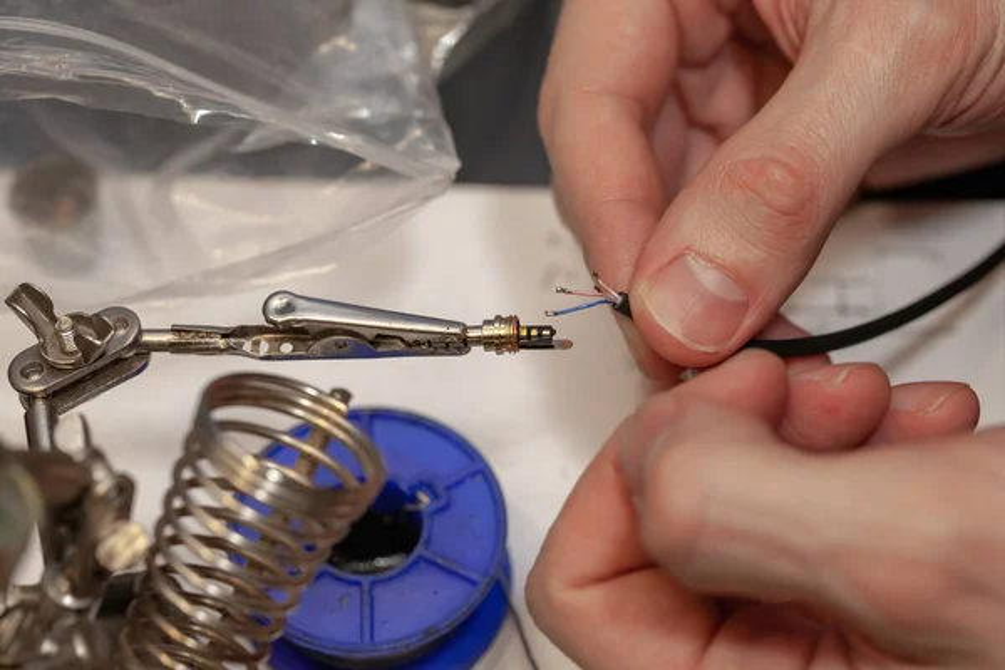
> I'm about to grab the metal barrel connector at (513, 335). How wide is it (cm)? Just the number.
0.5
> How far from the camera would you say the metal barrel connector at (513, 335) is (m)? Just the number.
0.245
